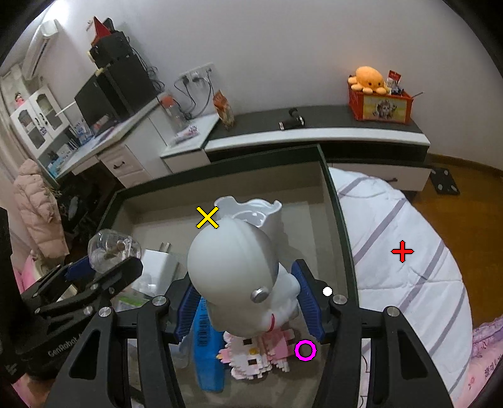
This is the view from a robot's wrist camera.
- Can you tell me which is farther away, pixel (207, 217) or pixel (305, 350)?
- pixel (207, 217)
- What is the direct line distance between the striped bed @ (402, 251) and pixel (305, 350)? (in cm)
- 12.2 centimetres
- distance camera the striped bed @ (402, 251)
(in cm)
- 13.5 centimetres
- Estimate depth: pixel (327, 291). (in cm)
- 8.1 centimetres
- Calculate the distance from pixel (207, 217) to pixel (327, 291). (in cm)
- 17.4 centimetres
